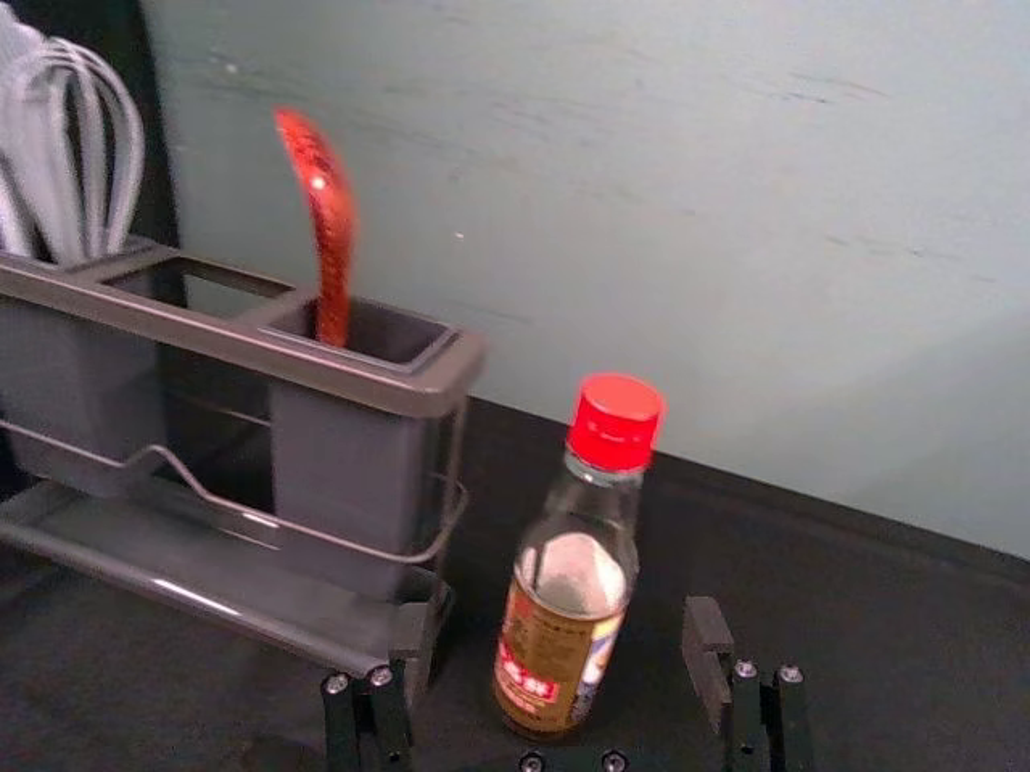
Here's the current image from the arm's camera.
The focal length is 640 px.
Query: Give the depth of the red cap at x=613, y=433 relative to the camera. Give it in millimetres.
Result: roughly 207 millimetres
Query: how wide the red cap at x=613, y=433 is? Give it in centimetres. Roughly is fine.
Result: roughly 3 centimetres
